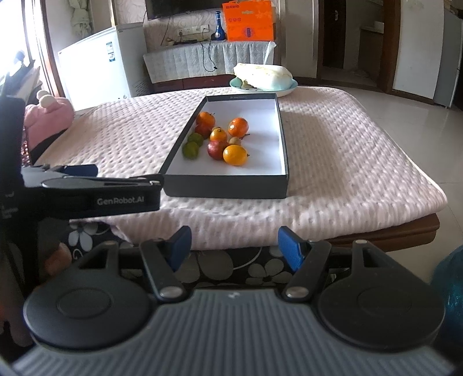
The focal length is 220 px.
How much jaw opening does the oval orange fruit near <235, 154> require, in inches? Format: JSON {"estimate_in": 1.5}
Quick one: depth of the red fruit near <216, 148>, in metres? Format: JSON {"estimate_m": 0.344}
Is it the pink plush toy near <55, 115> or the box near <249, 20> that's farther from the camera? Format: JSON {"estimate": "box"}
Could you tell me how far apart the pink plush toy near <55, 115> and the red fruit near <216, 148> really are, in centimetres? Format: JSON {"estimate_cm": 57.9}
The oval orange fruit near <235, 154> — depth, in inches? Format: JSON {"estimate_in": 12.8}
